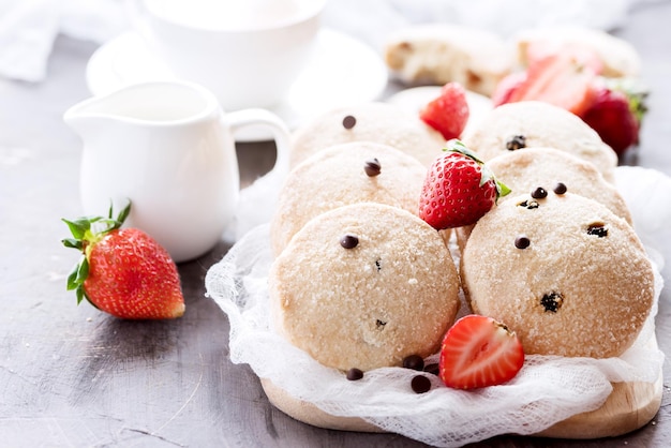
Quick one: depth of the red strawberry at pixel (x=123, y=270)? [inches] Just the number. 19
the white saucer or the chocolate chip bun at pixel (x=560, y=273) nearer to camera chocolate chip bun
What distance separates the point at (x=70, y=310) from the camera? [inches] Just the number. 20
Not the pixel distance, the real one: how far is the chocolate chip bun at pixel (x=560, y=273) from the white saucer at pixel (x=304, y=100)? [inches] Just the number. 9
Compared with the white ceramic creamer, is the wooden board closer to the camera? Yep
Can you see whether the point at (x=563, y=353) or the strawberry slice at pixel (x=560, y=79) is farther from the camera? strawberry slice at pixel (x=560, y=79)
Given the point at (x=20, y=88) and the point at (x=566, y=131), return the one closer to the camera. point at (x=566, y=131)
